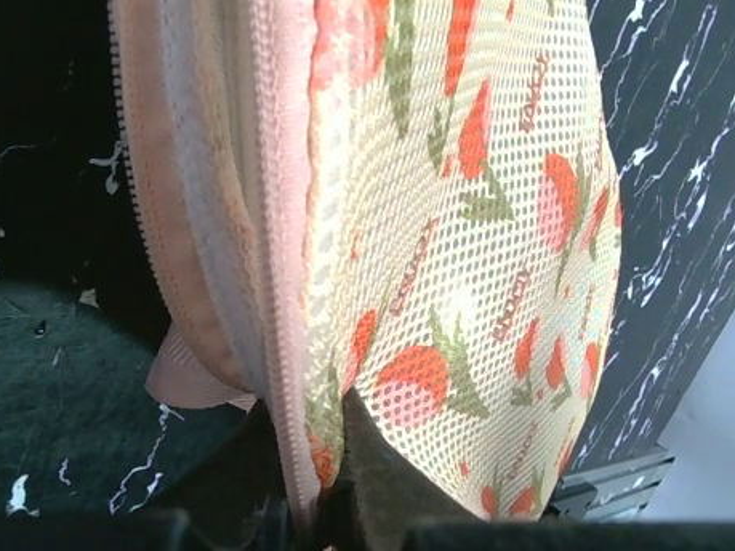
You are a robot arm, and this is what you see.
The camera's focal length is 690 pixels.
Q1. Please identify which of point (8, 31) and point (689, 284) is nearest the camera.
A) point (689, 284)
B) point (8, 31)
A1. B)

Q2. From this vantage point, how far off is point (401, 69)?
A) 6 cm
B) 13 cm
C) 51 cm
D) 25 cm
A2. B)

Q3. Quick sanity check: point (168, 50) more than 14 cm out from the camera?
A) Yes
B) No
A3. B)

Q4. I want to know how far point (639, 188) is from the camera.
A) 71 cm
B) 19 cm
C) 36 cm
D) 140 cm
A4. C)

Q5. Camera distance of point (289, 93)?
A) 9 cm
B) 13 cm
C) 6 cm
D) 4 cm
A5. A)

